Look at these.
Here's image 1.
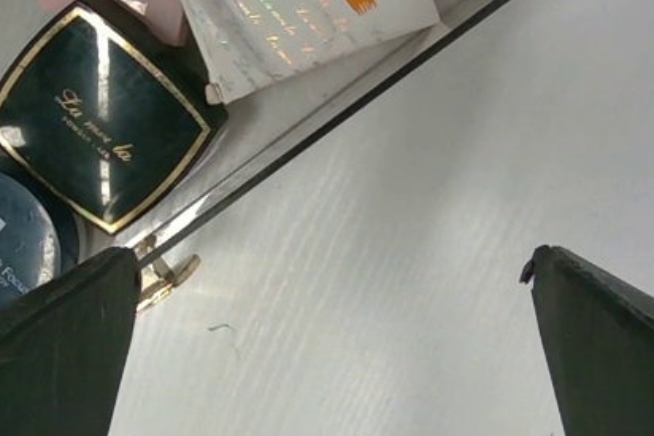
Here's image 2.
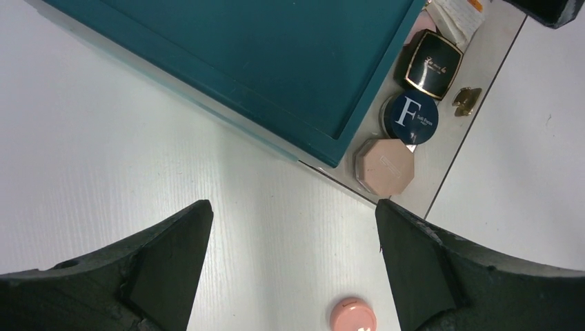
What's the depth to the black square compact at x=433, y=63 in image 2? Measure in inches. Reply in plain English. The black square compact at x=433, y=63 in image 2 sits about 13.5 in away.
